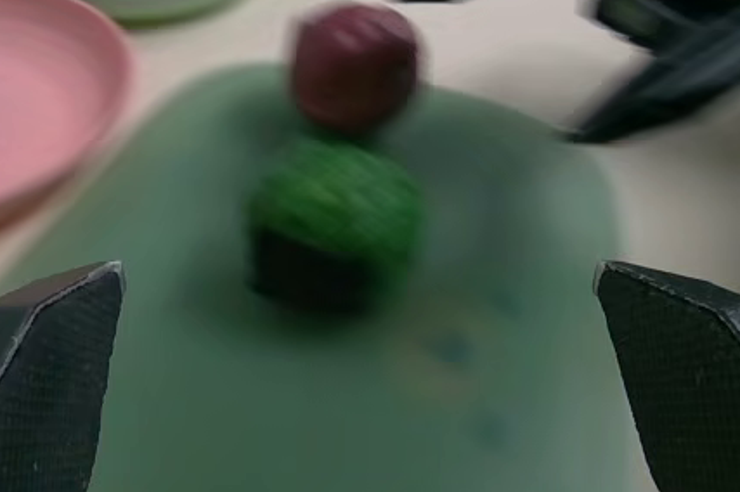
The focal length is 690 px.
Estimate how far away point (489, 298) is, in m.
0.239
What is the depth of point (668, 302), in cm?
8.4
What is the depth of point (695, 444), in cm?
7.8
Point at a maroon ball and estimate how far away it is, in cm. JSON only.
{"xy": [352, 66], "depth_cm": 27.2}
